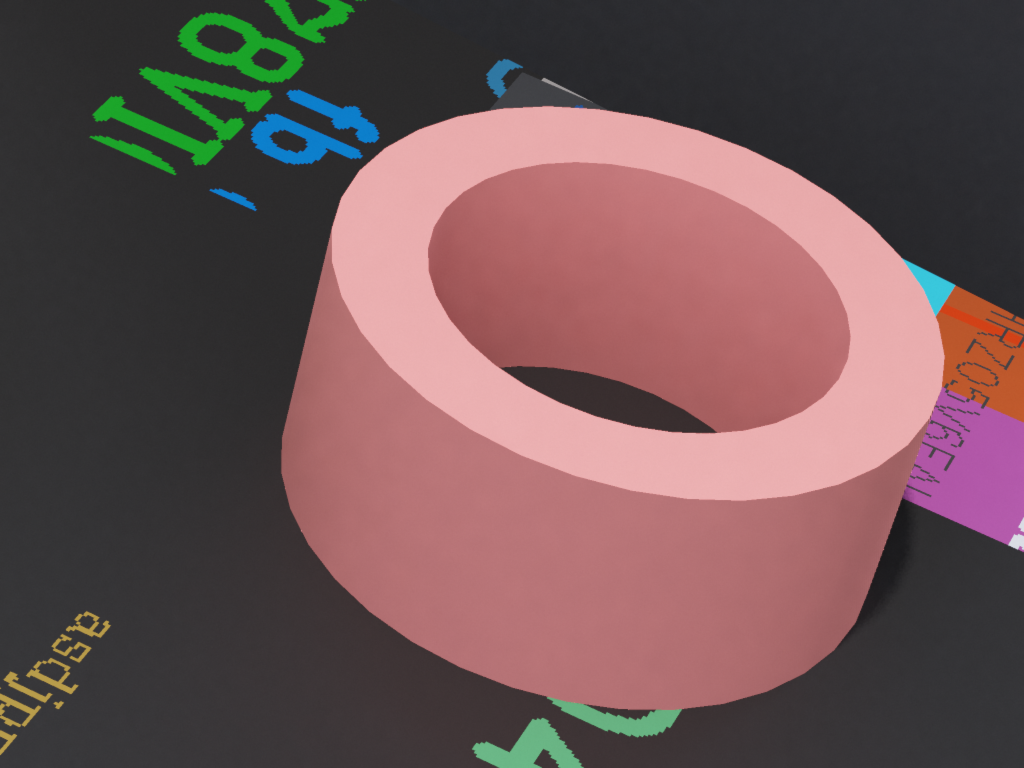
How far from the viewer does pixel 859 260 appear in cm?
74.4

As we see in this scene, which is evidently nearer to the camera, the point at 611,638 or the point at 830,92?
the point at 611,638

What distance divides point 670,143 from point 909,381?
0.07 metres

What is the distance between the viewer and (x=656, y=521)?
0.68 meters

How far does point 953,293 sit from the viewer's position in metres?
0.83

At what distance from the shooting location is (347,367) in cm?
70.2

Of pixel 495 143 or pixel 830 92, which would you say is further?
pixel 830 92

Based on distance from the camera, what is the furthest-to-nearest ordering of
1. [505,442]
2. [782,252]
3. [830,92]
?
1. [830,92]
2. [782,252]
3. [505,442]

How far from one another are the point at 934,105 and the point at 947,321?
4.3cm

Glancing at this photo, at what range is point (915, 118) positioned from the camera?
816 millimetres

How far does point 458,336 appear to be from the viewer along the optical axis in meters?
0.70

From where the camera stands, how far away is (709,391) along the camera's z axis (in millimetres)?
772

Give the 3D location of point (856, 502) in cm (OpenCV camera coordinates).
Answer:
(5.8, 2.0, 70.0)

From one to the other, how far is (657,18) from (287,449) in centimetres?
15.0

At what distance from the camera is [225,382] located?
755 millimetres

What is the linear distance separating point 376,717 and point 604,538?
5.0 cm

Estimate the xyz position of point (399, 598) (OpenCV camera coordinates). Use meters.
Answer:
(-0.019, 0.037, 0.708)

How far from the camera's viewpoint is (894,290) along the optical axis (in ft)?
2.42

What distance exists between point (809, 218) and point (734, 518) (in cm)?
8.6

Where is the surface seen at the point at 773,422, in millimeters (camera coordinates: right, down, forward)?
(48, 7, 760)

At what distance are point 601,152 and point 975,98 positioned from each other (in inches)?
3.66

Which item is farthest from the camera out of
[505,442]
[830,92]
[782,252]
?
[830,92]
